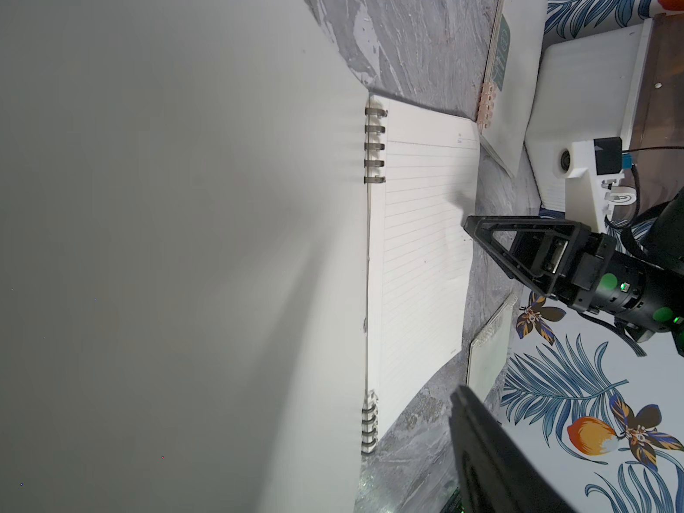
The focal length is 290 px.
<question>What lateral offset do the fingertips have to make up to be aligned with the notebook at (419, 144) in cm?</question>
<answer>right: 3.2 centimetres</answer>
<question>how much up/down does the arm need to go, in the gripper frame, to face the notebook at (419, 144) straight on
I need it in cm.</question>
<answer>up: 4.5 centimetres</answer>
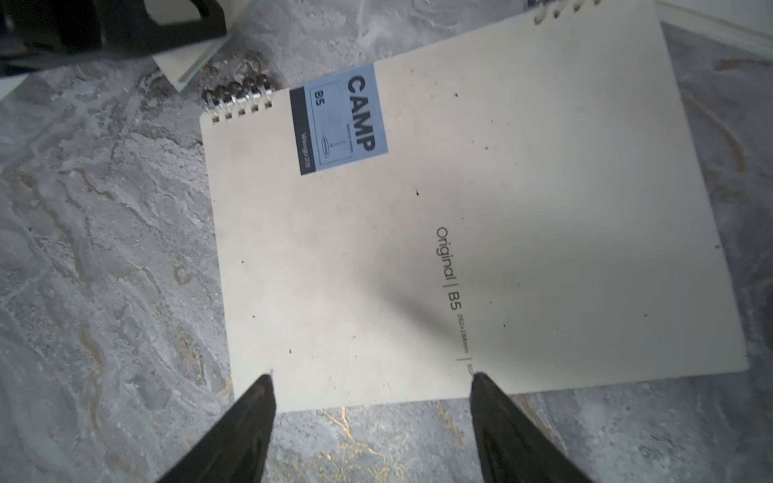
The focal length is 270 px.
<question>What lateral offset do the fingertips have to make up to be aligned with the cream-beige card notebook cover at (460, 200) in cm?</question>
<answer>right: 4.7 centimetres</answer>
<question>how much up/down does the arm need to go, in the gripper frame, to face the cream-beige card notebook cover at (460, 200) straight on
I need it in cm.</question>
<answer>up: 3.7 centimetres</answer>
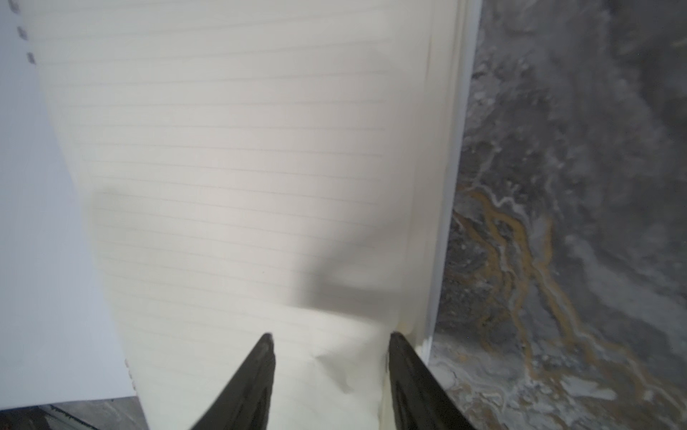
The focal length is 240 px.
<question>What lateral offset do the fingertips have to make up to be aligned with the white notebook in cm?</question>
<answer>left: 2.9 centimetres</answer>
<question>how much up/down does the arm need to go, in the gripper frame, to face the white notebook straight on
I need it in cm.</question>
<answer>up: 7.3 centimetres</answer>
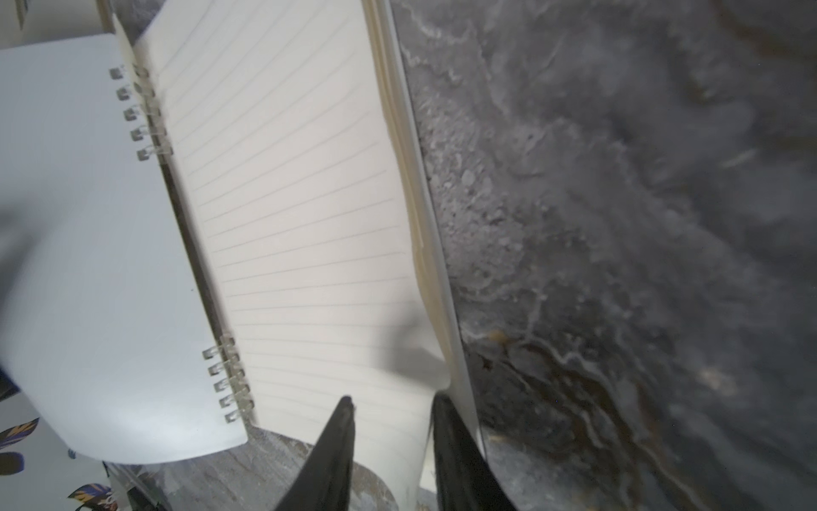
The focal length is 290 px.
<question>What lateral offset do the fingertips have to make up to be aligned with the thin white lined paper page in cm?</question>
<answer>left: 4.9 centimetres</answer>
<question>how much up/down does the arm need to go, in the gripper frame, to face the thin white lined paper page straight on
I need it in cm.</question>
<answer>up: 9.2 centimetres</answer>
